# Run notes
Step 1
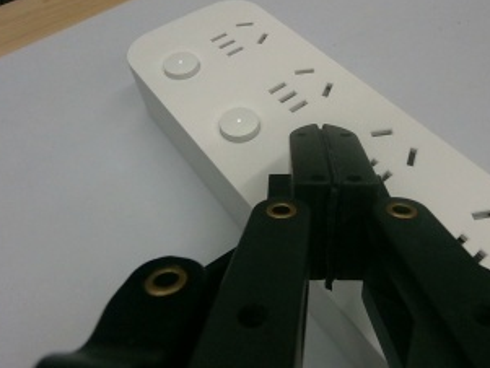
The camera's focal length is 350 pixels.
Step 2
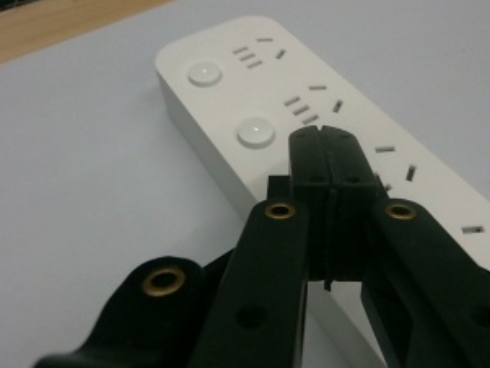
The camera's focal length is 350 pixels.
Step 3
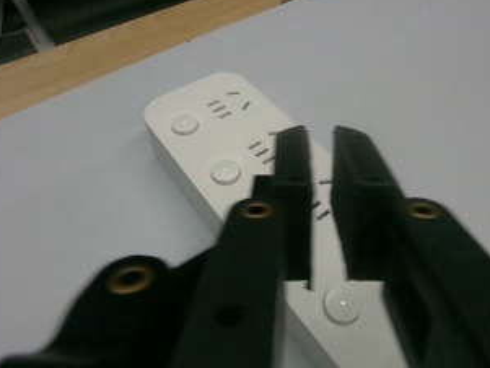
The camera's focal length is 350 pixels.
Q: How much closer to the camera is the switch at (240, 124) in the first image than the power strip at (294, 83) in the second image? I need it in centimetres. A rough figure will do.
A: 3
